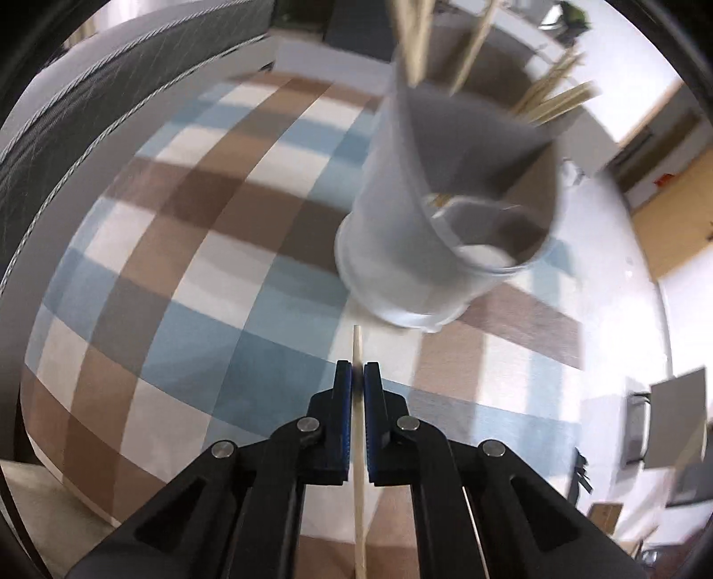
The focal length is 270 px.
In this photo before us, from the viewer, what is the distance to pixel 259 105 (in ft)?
0.88

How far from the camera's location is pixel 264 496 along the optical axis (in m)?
0.05

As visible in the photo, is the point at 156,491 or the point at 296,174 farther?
the point at 296,174

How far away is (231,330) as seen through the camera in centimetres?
17.7

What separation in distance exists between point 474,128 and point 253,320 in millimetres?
184

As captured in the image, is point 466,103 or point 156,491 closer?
point 466,103

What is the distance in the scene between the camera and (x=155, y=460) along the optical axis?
0.13 meters

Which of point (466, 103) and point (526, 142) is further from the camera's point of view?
point (526, 142)

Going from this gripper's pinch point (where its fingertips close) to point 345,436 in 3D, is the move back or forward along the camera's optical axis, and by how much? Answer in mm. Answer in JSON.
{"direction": "back", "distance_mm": 58}

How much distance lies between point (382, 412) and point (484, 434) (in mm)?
166

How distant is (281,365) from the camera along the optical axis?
0.584ft

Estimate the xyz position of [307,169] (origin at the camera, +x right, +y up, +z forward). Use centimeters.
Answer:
(-4.7, 13.0, 24.3)

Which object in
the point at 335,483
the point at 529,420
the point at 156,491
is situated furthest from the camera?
the point at 529,420

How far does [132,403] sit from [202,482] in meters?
0.15

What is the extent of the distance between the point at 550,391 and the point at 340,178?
0.31 meters

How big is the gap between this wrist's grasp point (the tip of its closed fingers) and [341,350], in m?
0.06

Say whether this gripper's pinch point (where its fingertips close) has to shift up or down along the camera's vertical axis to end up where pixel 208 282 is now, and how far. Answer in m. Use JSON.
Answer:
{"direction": "up", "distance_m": 0.051}

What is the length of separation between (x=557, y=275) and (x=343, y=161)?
0.30m

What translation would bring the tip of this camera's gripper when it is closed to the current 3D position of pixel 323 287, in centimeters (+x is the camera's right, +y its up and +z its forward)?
(-2.4, 4.7, 7.4)

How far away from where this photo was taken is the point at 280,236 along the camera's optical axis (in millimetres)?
211

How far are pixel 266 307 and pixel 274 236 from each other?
60 mm

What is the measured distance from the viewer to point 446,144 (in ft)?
0.41

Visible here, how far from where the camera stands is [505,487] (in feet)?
0.15

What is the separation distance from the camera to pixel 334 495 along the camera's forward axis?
0.506 feet

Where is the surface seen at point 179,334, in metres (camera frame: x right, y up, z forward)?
(-0.125, -0.022, 0.166)

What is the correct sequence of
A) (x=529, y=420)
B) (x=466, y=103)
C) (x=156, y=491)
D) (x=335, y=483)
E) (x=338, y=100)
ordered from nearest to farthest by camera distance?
1. (x=335, y=483)
2. (x=466, y=103)
3. (x=156, y=491)
4. (x=529, y=420)
5. (x=338, y=100)

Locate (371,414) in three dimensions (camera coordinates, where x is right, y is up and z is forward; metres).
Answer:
(0.005, -0.036, 0.083)
